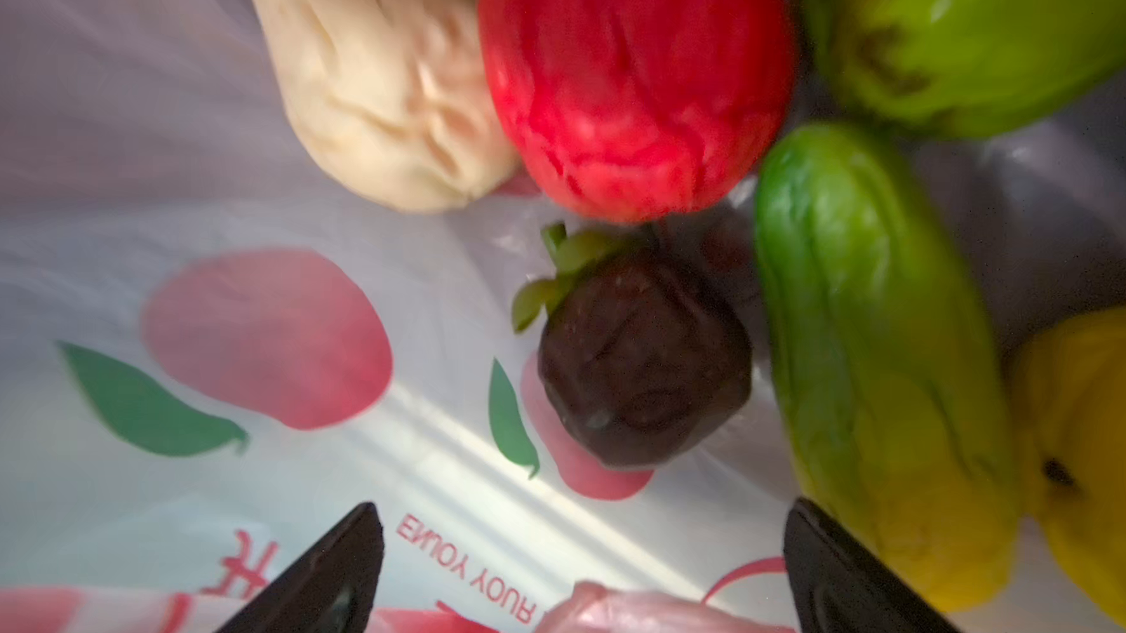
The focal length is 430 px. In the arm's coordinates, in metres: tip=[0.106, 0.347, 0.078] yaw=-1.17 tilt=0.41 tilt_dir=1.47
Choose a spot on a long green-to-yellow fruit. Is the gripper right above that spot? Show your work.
Long green-to-yellow fruit: pixel (858, 313)
Where the gripper would land: (641, 377)
Gap right in the picture: about 0.055 m
Gap up in the picture: about 0.042 m
Picture right, in the arm's axes = (cos(yaw), sin(yaw)) = (cos(-1.17), sin(-1.17)) = (0.390, -0.921)
Picture up, in the arm's axes = (-sin(yaw), cos(yaw)) = (0.921, 0.390)
Move = gap right * picture right + gap up * picture up = 0.055 * (0.390, -0.921) + 0.042 * (0.921, 0.390) = (0.060, -0.034) m
Goal = tip + move = (0.106, 0.347) + (0.060, -0.034) = (0.166, 0.313) m
Length of the move = sqrt(0.060^2 + (-0.034)^2) = 0.069 m
Lined up (within 0.02 m)? 0.069 >= 0.02, so no
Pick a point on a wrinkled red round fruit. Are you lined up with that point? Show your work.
Wrinkled red round fruit: pixel (638, 37)
Where the gripper would land: (641, 377)
Gap right in the picture: about 0.007 m
Gap up in the picture: about 0.094 m
Picture right, in the arm's axes = (cos(yaw), sin(yaw)) = (cos(-1.17), sin(-1.17)) = (0.390, -0.921)
Picture up, in the arm's axes = (-sin(yaw), cos(yaw)) = (0.921, 0.390)
Move = gap right * picture right + gap up * picture up = 0.007 * (0.390, -0.921) + 0.094 * (0.921, 0.390) = (0.089, 0.030) m
Goal = tip + move = (0.106, 0.347) + (0.089, 0.030) = (0.195, 0.377) m
Length of the move = sqrt(0.089^2 + 0.030^2) = 0.094 m
Lined up (within 0.02 m)? 0.094 >= 0.02, so no
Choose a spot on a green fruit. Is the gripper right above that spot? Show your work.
Green fruit: pixel (973, 16)
Where the gripper would land: (641, 377)
Gap right in the picture: about 0.061 m
Gap up in the picture: about 0.095 m
Picture right, in the arm's axes = (cos(yaw), sin(yaw)) = (cos(-1.17), sin(-1.17)) = (0.390, -0.921)
Picture up, in the arm's axes = (-sin(yaw), cos(yaw)) = (0.921, 0.390)
Move = gap right * picture right + gap up * picture up = 0.061 * (0.390, -0.921) + 0.095 * (0.921, 0.390) = (0.111, -0.019) m
Goal = tip + move = (0.106, 0.347) + (0.111, -0.019) = (0.217, 0.328) m
Length of the move = sqrt(0.111^2 + (-0.019)^2) = 0.113 m
Lined up (within 0.02 m)? 0.113 >= 0.02, so no
